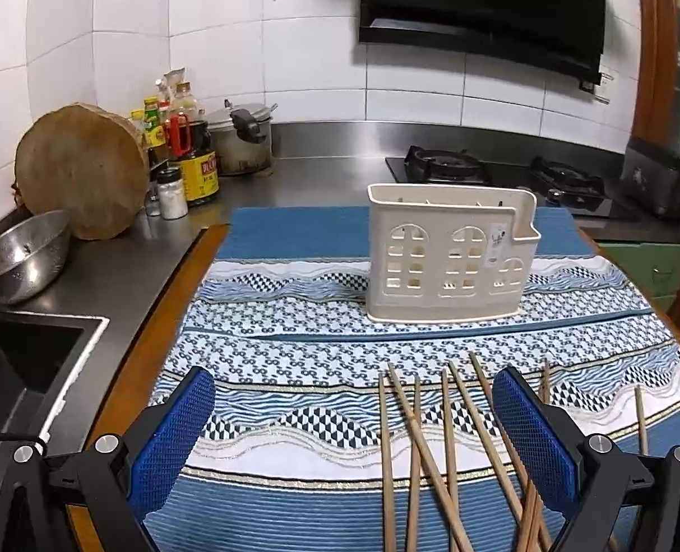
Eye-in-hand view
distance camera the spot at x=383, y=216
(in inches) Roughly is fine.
Around 13in
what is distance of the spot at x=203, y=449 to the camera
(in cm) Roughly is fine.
Around 26cm
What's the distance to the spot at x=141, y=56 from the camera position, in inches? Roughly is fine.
Around 28in
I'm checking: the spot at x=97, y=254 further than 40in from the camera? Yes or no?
No
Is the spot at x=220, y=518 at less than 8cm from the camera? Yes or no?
No
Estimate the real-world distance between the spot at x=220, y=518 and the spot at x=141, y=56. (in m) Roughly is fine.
Around 1.07m
